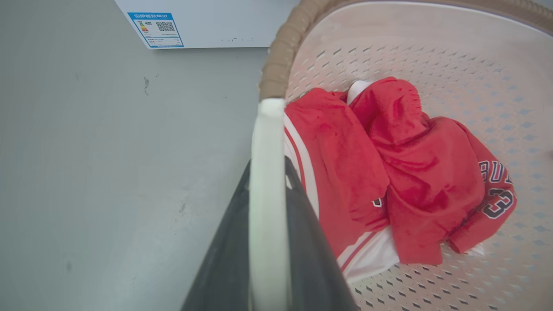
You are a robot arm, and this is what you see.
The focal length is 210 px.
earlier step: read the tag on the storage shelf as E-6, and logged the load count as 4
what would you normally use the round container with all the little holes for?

holding laundry

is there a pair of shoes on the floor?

no, no shoes in view

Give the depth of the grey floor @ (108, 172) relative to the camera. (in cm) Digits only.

43.3

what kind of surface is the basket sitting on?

a plain grey floor

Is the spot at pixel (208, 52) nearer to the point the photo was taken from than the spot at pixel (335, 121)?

Nope.

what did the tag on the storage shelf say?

the storage shelf tag said E-6.

